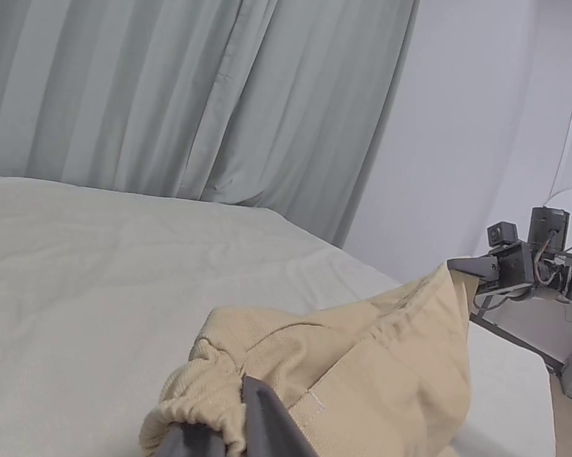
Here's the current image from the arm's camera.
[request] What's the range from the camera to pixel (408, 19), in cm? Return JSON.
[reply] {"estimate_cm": 200.2}
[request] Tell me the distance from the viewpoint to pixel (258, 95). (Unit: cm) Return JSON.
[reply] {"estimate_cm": 140.9}
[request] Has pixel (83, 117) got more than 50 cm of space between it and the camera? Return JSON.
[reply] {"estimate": true}
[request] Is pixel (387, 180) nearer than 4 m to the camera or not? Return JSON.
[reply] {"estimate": true}
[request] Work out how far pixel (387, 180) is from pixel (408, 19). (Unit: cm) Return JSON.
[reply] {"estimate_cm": 117.1}
